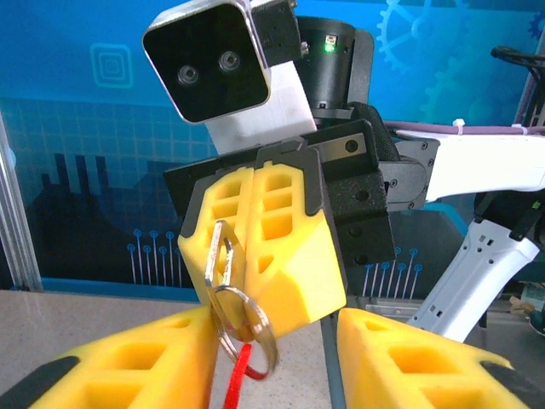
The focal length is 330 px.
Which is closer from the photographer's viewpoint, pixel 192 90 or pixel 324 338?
pixel 192 90

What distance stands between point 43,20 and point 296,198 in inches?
27.93

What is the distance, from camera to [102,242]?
747mm

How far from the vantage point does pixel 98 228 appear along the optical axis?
73.5 cm

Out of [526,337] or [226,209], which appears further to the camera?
[526,337]

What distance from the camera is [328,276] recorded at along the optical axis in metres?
0.099

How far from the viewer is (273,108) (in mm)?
158

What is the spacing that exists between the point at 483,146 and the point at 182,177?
26.4cm

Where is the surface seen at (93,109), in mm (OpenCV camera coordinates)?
(-348, -183, 638)

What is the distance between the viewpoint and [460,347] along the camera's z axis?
0.223 ft

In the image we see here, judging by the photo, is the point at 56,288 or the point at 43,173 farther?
the point at 56,288

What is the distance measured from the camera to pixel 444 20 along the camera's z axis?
55.8 centimetres

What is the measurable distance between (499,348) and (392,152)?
626 millimetres

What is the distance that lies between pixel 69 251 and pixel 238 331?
0.821 meters

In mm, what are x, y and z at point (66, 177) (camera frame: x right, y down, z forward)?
(-434, -55, 693)

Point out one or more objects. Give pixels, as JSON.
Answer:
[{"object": "silver keyring", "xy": [248, 328]}, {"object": "red tag", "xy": [241, 375]}]

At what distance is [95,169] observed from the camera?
2.242 feet

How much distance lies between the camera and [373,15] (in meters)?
0.559
